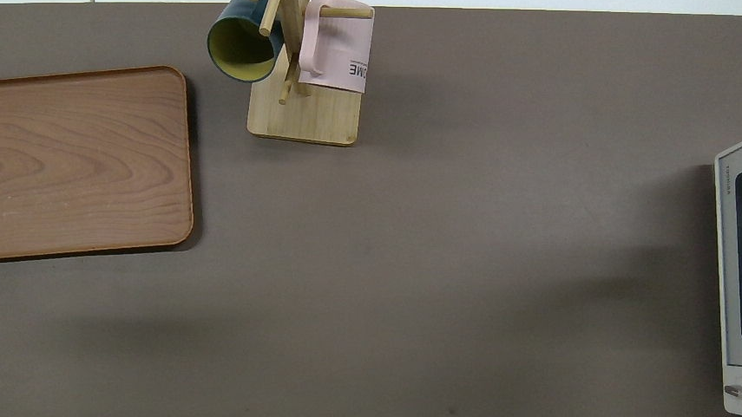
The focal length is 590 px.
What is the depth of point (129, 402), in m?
0.836
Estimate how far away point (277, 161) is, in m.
0.870
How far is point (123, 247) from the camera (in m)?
0.848
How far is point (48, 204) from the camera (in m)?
0.850
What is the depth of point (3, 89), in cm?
87.4
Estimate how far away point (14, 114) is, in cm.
87.1
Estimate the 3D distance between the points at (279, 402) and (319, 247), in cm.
22.9
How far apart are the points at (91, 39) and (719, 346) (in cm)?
101.3
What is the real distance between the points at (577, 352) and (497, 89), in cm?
40.3
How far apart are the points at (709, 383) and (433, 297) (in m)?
0.412
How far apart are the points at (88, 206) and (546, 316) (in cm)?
67.7
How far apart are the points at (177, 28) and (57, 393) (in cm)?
56.0
